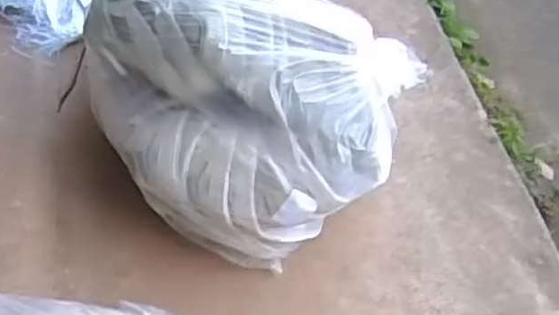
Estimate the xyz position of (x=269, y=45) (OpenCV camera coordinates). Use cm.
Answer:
(-1.3, -13.3, 82.3)

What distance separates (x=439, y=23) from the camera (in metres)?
1.271

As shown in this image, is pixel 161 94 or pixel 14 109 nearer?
pixel 161 94

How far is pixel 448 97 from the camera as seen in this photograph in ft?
3.723

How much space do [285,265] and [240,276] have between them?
0.061 metres

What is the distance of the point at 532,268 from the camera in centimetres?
92.7

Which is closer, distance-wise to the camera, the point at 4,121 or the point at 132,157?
the point at 132,157

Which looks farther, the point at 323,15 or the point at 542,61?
the point at 542,61

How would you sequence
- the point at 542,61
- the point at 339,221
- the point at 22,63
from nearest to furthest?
the point at 339,221, the point at 22,63, the point at 542,61

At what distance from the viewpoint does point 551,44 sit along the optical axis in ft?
4.138

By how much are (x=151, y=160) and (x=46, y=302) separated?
0.676ft

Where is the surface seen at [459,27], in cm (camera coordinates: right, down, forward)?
(32.1, -23.2, 127.3)

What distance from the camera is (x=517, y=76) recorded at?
1.191 m

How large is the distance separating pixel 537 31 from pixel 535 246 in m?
0.494

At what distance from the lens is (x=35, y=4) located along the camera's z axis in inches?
43.78

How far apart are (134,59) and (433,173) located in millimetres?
466

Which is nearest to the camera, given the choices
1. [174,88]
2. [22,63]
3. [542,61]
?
[174,88]

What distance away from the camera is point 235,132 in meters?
0.823

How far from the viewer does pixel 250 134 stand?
81.9 centimetres

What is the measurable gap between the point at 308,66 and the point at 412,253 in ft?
0.958

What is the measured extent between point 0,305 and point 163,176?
0.770ft

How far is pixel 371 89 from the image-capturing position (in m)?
0.848

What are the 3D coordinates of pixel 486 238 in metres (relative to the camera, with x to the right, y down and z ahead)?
(0.279, 0.111, 0.962)
